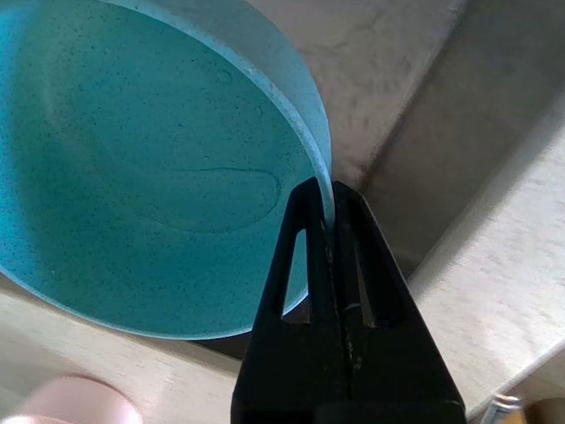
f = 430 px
[request] How far is the surface at (215, 251) from me, looking through this camera (inches)? No need to be exact.
[reply] About 7 in
[request] How much extra depth does the surface at (393, 35) have over the blue bowl @ (90, 160) (inches)? No need to be exact.
[reply] About 9 in
[request] So how far is the surface at (157, 368) from the blue bowl @ (90, 160) (inches)? No need to be exact.
[reply] About 11 in
[request] Let me know the depth of the surface at (157, 368). Give it in inches. No need to be exact.
[reply] About 15 in
[request] What depth would a depth sensor at the camera report for the surface at (233, 94) (inches)? No need to be exact.
[reply] About 6 in
[request] what is distance between the surface at (233, 94) and the surface at (393, 35)
Give it in inches. No need to be exact.
[reply] About 12 in
[request] Find the depth of the surface at (357, 57). Give it in inches. No need to be exact.
[reply] About 16 in
[request] What's the z-distance of the surface at (36, 98) from the camera (inches)? No need to be exact.
[reply] About 6 in
